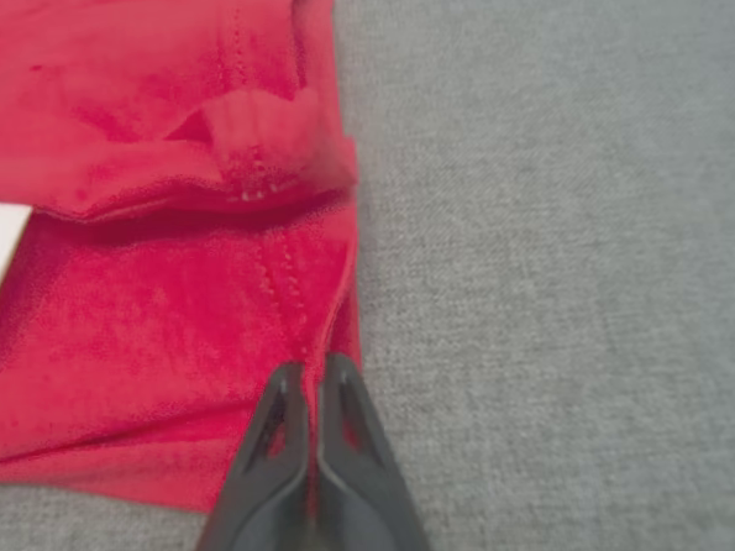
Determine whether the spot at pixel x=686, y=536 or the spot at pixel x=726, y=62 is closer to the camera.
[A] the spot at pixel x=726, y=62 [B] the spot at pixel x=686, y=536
[B] the spot at pixel x=686, y=536
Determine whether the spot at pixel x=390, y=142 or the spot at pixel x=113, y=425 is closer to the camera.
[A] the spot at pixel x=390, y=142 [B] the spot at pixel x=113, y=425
[B] the spot at pixel x=113, y=425
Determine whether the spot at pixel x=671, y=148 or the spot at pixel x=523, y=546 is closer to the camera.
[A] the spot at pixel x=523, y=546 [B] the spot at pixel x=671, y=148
[A] the spot at pixel x=523, y=546
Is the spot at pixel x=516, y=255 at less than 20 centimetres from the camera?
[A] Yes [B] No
[A] Yes
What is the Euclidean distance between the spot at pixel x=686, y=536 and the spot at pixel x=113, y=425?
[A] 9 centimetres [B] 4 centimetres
[A] 9 centimetres
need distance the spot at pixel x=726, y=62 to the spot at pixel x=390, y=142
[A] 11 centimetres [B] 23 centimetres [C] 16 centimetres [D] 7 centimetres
[D] 7 centimetres
